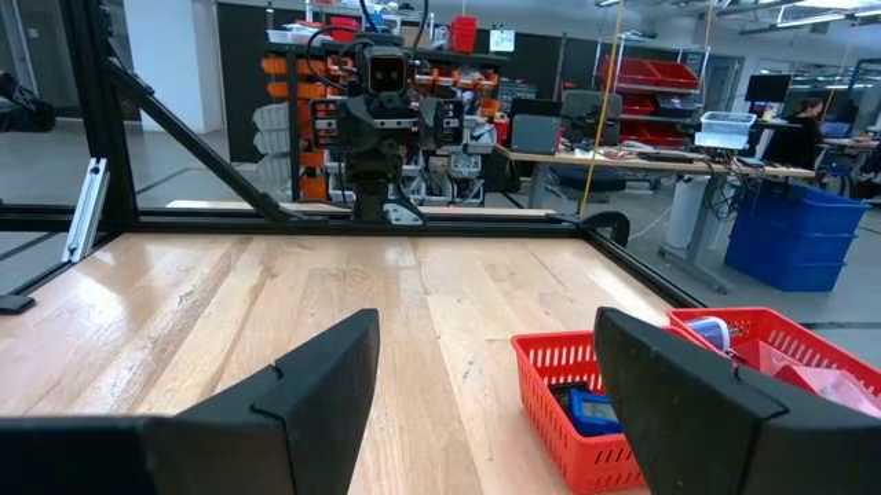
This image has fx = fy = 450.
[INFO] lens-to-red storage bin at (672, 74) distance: 394.4 cm
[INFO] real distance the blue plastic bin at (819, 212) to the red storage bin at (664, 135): 125.0 cm
